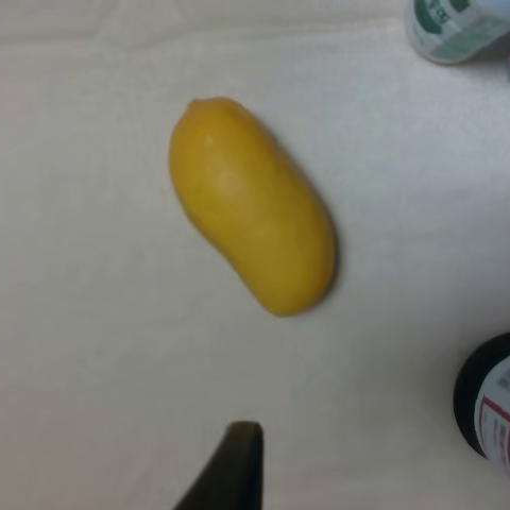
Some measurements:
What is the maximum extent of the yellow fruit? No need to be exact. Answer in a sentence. I'd guess 12 centimeters.
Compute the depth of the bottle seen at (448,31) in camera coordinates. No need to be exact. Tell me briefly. Around 33 centimeters.
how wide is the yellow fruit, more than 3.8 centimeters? yes
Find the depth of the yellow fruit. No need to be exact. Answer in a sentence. It's 32 centimeters away.
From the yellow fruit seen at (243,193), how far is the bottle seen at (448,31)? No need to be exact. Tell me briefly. Looks like 13 centimeters.
